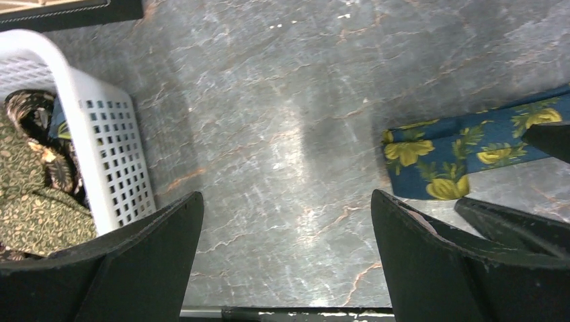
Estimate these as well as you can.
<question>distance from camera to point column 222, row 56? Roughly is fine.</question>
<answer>About 28 centimetres</answer>
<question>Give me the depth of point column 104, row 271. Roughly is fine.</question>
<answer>About 7 centimetres</answer>
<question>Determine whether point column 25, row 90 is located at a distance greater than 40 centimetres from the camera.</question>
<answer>No</answer>
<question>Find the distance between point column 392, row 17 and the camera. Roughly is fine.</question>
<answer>About 24 centimetres</answer>
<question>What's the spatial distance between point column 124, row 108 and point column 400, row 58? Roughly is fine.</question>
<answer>About 26 centimetres</answer>
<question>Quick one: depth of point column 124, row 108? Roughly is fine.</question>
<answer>About 28 centimetres</answer>
